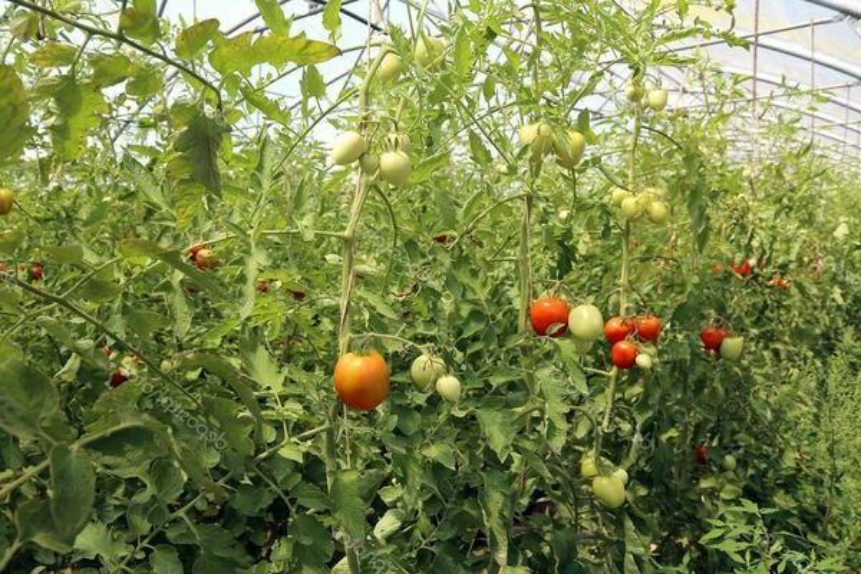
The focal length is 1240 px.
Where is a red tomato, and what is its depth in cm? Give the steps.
Location: (362, 380)
Edges: (356, 353), (368, 409)
Size in pixels = √((368 - 356)² + (409 - 353)²) = 57 px
Real size ≈ 6.9 cm
Distance from the camera = focal length × real size / size in pixels = 1240 × 6.9 / 57 = 150.1 cm
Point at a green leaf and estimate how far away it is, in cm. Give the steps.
Location: (269, 52)
Edges: (210, 56), (336, 48)
Size in pixels = √((336 - 210)² + (56 - 48)²) = 126 px
Real size ≈ 12.2 cm
Distance from the camera = focal length × real size / size in pixels = 1240 × 12.2 / 126 = 120.1 cm
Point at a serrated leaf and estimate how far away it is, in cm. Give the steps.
Location: (71, 490)
Edges: (68, 445), (72, 538)
Size in pixels = √((72 - 68)² + (538 - 445)²) = 93 px
Real size ≈ 7.5 cm
Distance from the camera = focal length × real size / size in pixels = 1240 × 7.5 / 93 = 100.0 cm
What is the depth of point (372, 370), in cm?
148.4
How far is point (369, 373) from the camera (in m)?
1.480
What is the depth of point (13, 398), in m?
1.000
